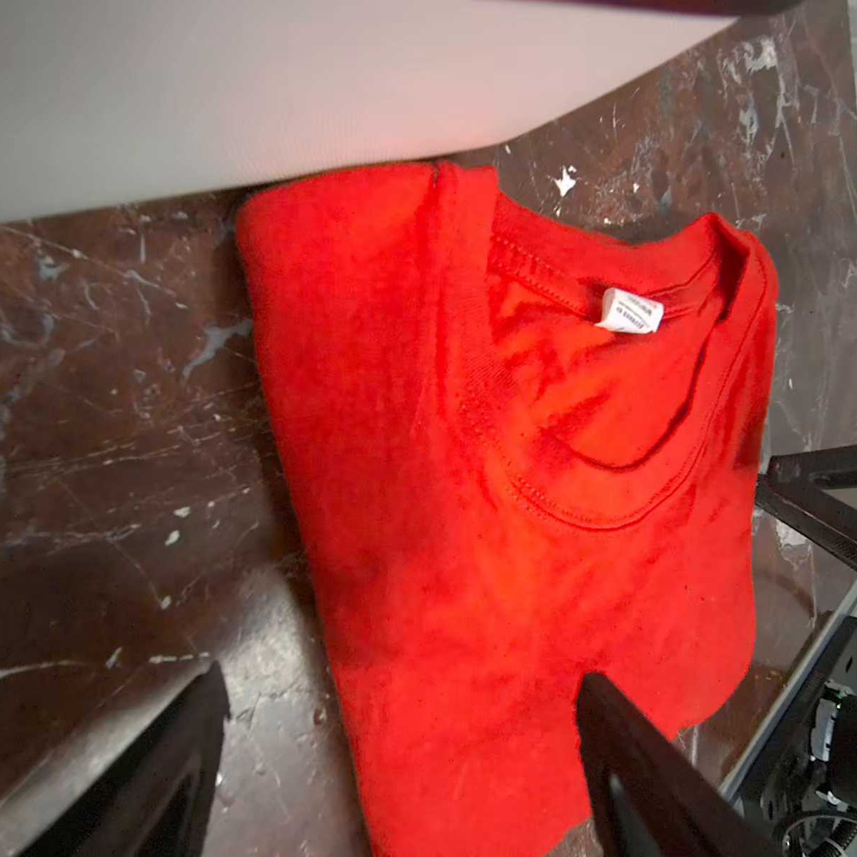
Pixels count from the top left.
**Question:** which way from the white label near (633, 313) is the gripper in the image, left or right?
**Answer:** left

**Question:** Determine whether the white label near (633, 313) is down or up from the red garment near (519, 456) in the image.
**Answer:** up

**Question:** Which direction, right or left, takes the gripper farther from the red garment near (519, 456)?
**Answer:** left

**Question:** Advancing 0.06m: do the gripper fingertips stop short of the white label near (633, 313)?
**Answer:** Yes

